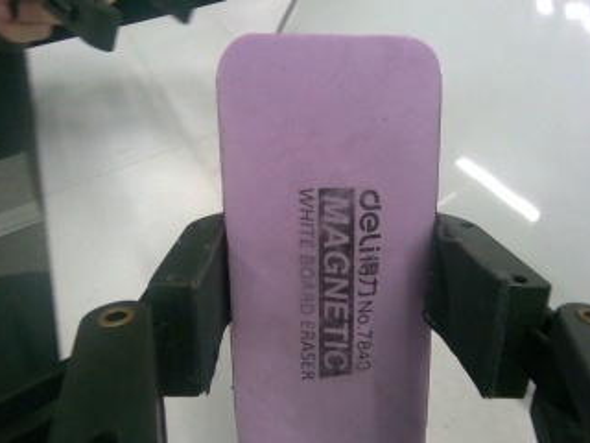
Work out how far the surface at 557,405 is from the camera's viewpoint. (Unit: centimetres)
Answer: 6.2 cm.
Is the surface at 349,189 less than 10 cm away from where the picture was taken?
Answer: Yes.
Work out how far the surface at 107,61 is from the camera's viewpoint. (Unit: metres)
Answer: 0.400 m.
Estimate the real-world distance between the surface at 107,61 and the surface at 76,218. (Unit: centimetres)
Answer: 21.4 cm.
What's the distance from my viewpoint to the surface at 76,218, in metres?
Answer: 0.263 m.
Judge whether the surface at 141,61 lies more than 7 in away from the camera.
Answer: Yes.
